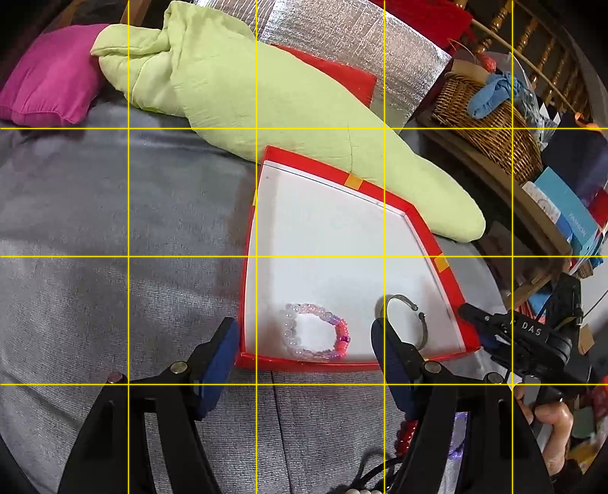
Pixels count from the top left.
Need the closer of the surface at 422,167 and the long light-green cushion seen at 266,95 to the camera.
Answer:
The long light-green cushion seen at 266,95.
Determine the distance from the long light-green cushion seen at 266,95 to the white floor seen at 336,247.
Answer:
roughly 205 millimetres
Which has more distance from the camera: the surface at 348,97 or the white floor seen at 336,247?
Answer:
That would be the surface at 348,97.
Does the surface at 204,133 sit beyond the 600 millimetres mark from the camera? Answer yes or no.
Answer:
no
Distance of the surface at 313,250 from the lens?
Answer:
The camera is 225 millimetres from the surface at 313,250.
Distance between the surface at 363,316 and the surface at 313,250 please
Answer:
Around 78 millimetres.
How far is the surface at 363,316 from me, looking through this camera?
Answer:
Somewhere near 197 millimetres.
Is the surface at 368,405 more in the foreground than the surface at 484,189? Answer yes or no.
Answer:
yes
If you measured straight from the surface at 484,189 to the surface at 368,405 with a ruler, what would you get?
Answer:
Approximately 1057 millimetres.
